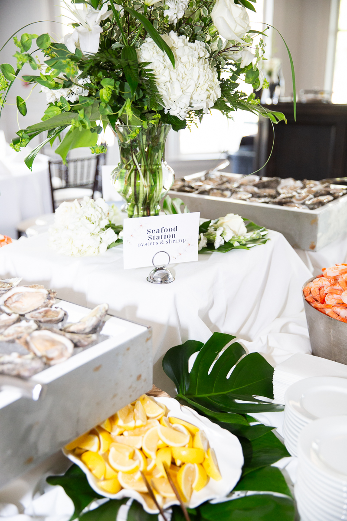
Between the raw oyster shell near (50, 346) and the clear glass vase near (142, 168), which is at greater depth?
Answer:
The clear glass vase.
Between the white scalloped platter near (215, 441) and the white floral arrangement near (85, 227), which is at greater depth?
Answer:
The white floral arrangement.
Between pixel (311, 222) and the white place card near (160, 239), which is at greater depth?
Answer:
Pixel (311, 222).
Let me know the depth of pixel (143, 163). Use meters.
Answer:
1.633 m.
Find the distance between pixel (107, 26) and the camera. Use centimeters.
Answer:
145.9 cm.
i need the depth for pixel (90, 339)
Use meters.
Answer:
1.203 m.
